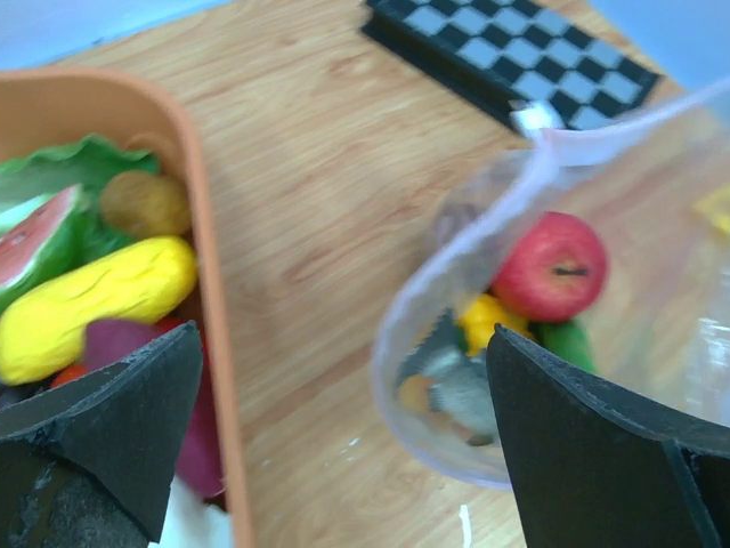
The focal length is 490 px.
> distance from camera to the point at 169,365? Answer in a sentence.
I'd estimate 11.8 centimetres.
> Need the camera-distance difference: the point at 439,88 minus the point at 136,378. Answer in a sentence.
It's 46.8 centimetres deeper.
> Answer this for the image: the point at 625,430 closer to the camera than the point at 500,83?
yes
